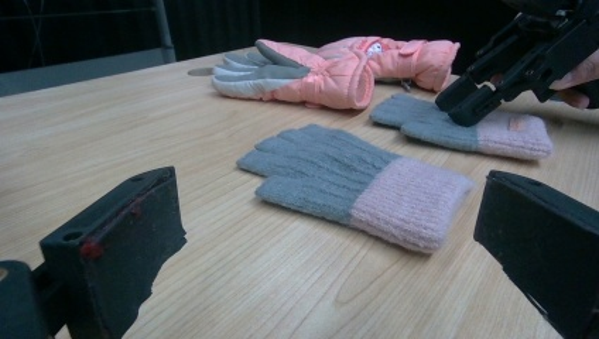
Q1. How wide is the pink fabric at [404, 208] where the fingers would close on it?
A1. I'd estimate 0.051 metres.

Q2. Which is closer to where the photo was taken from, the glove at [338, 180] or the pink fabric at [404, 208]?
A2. Looks like the pink fabric.

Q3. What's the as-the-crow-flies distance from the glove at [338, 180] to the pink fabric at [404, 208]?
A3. I'd say 0.052 metres.

